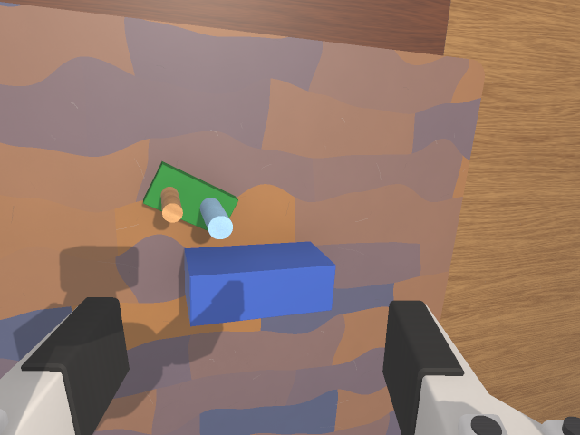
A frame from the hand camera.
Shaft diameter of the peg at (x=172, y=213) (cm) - 1.2 centimeters
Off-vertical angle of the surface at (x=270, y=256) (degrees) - 0°
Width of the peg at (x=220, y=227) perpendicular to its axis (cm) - 1.5 centimeters
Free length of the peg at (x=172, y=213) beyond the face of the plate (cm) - 4.8 centimeters
